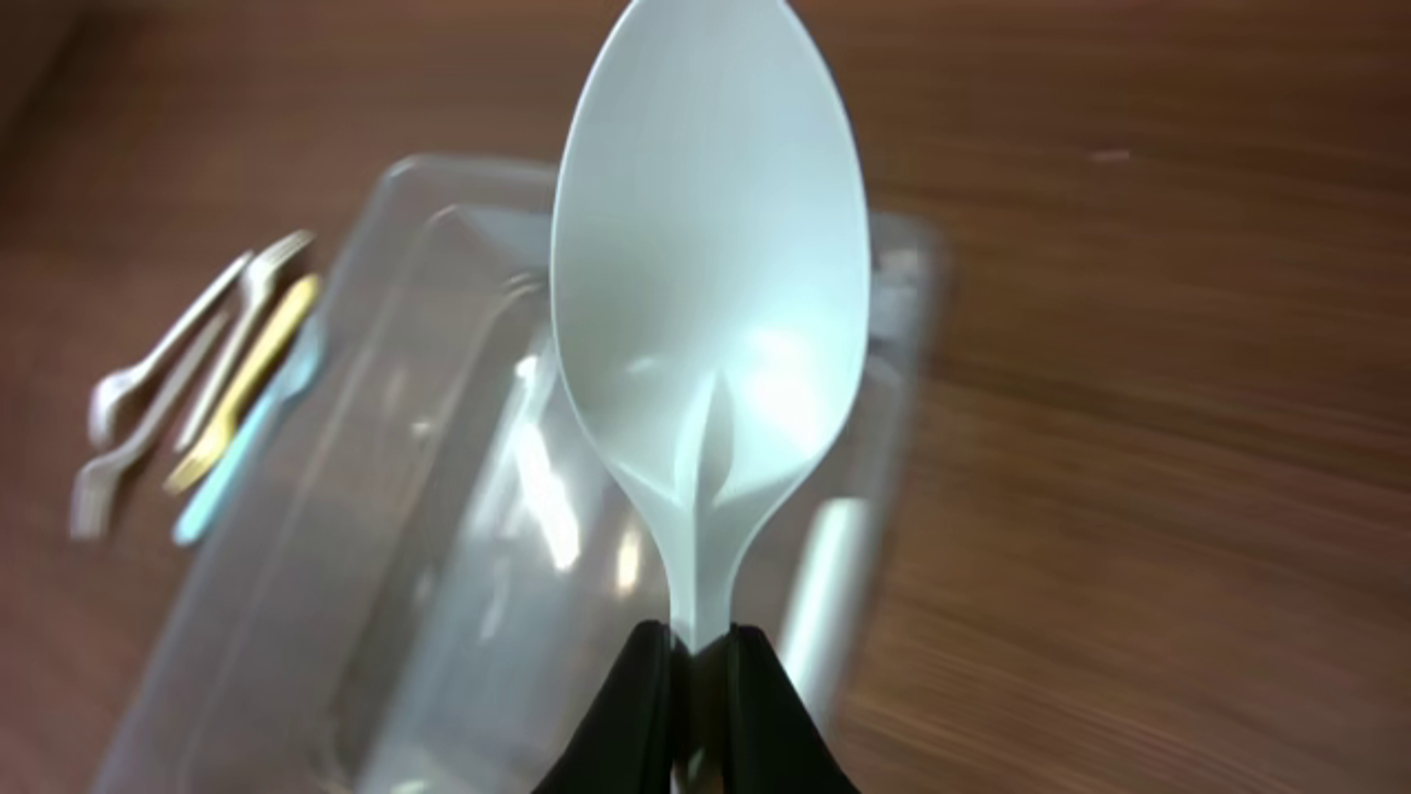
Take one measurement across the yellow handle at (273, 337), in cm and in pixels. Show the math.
Real size ≈ 11.0 cm
Edge pixels: (221, 420), (313, 277)
Apparent size = √((313 − 221)² + (420 − 277)²) = 170 px
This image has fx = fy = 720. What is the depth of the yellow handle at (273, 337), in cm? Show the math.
Distance = focal length × real size / apparent size = 720 × 11.0 / 170 = 46.6 cm
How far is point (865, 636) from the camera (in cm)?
29.9
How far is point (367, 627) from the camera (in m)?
0.380
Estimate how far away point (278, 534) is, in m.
0.421
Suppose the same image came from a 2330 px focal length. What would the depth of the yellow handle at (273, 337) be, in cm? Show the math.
Distance = focal length × real size / apparent size = 2330 × 11.0 / 170 = 150.8 cm
